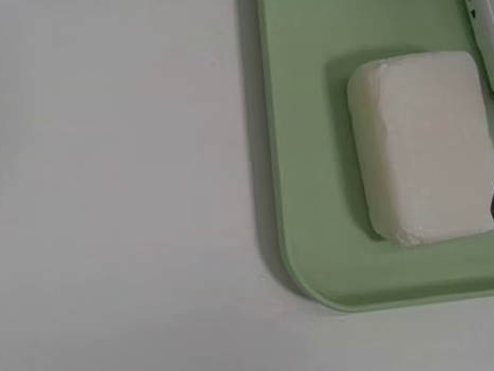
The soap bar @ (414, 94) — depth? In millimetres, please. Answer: 306
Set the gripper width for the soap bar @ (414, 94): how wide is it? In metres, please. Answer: 0.061
